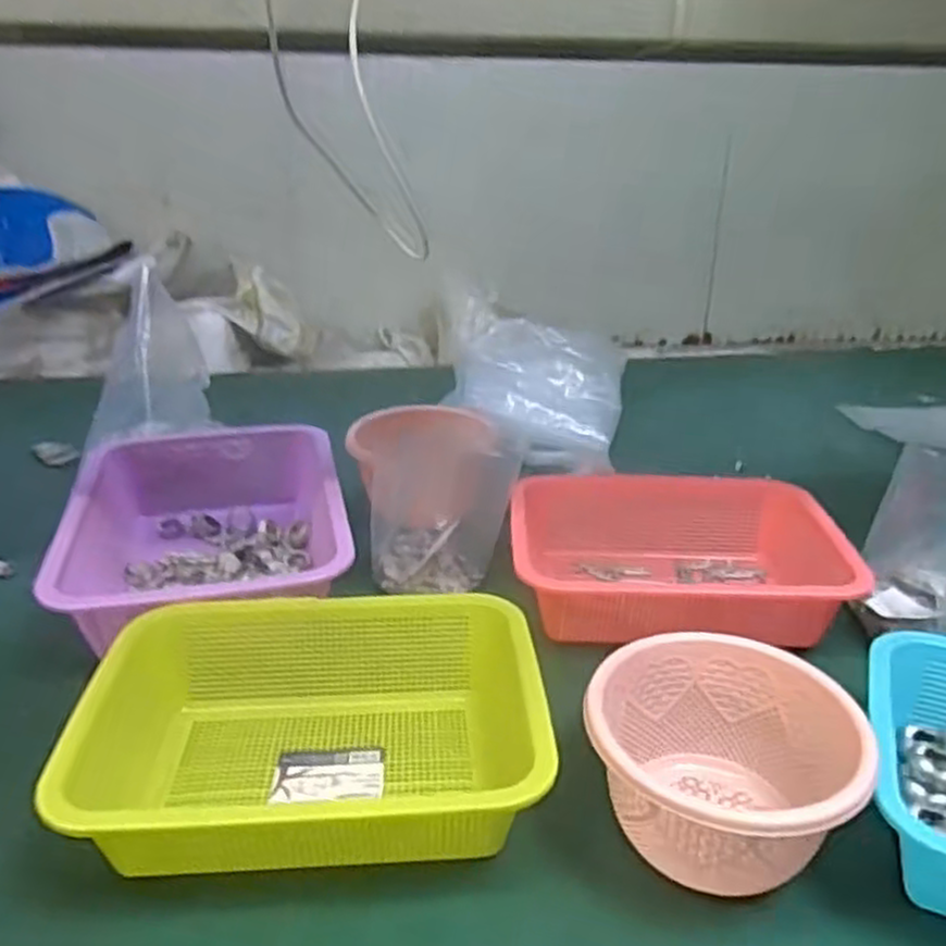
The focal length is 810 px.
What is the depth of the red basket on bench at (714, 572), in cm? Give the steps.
Edges: (513, 563), (872, 572)
Real span ≈ 30.9 cm
Span in pixels = √((872 − 513)² + (572 − 563)²) = 359 px
Distance from the camera = focal length × real span ÷ span in pixels = 810 × 30.9 ÷ 359 = 69.7 cm
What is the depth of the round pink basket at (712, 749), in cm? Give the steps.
Edges: (594, 749), (878, 751)
Real span ≈ 16.2 cm
Span in pixels = √((878 − 594)² + (751 − 749)²) = 284 px
Distance from the camera = focal length × real span ÷ span in pixels = 810 × 16.2 ÷ 284 = 46.2 cm
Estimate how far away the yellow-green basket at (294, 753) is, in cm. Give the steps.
Edges: (35, 783), (559, 757)
Real span ≈ 33.0 cm
Span in pixels = √((559 − 35)² + (783 − 757)²) = 525 px
Distance from the camera = focal length × real span ÷ span in pixels = 810 × 33.0 ÷ 525 = 50.9 cm
